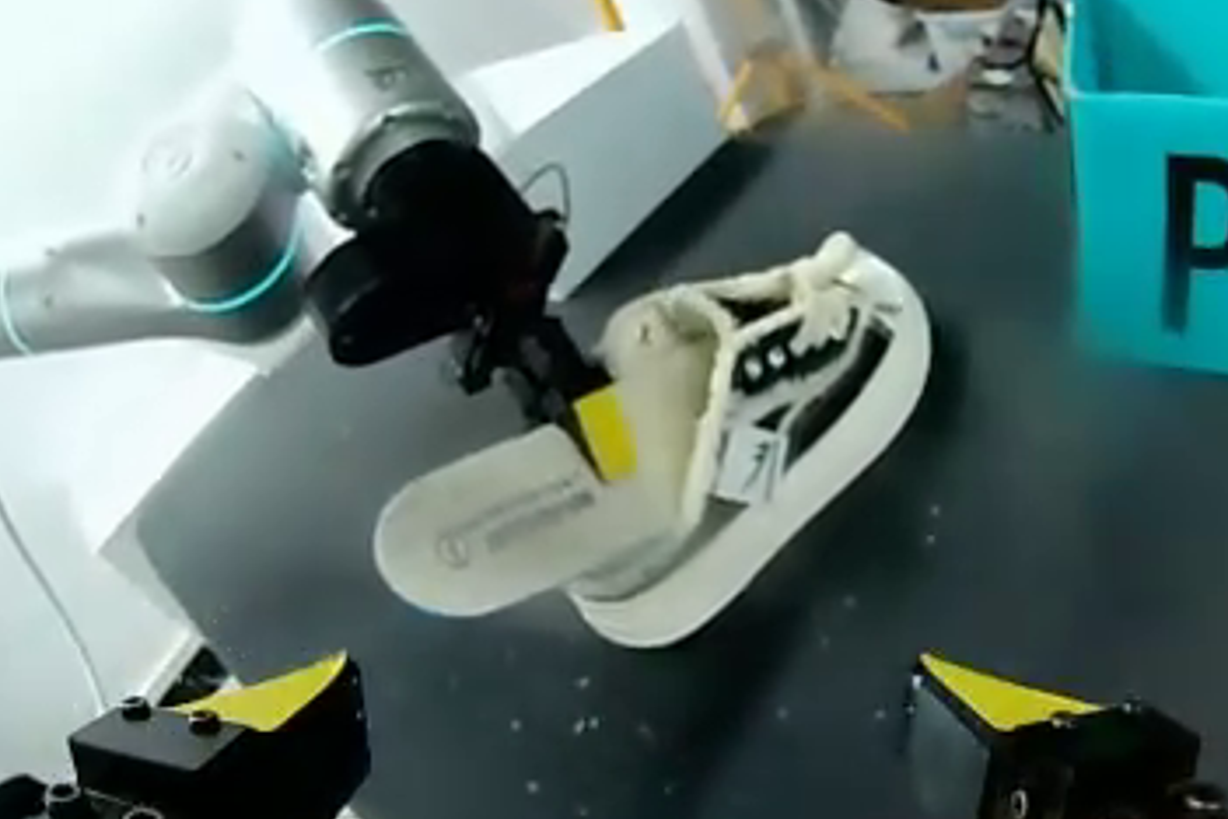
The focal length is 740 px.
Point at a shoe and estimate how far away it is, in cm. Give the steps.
Position in the image: (771, 386)
Opposite edges: (614, 319), (812, 517)
Size in pixels = √((812 − 614)² + (517 − 319)²) = 280 px
True size ≈ 13.5 cm
Depth = focal length × true size ÷ size in pixels = 740 × 13.5 ÷ 280 = 35.7 cm
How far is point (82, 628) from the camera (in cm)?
133.1
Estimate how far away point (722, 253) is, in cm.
57.7
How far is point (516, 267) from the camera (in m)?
0.323
